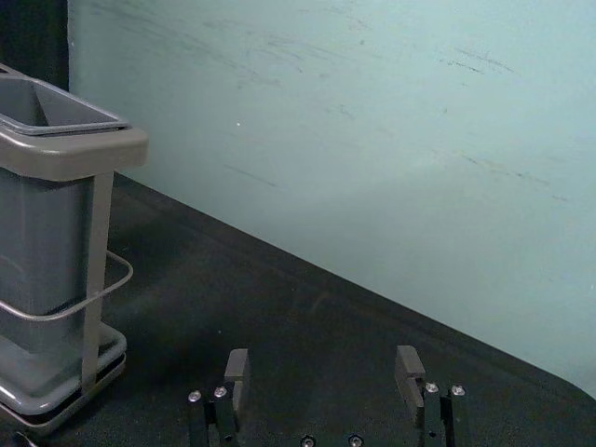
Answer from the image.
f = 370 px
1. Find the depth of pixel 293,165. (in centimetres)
Around 71.5 centimetres.
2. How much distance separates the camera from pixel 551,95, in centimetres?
54.5 centimetres from the camera.
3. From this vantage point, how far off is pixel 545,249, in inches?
The camera is 24.5 inches from pixel 545,249.
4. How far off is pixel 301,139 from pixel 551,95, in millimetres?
Somewhere around 404 millimetres.
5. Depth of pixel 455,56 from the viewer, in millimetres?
Close to 566 millimetres.
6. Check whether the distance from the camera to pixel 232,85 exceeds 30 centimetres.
Yes
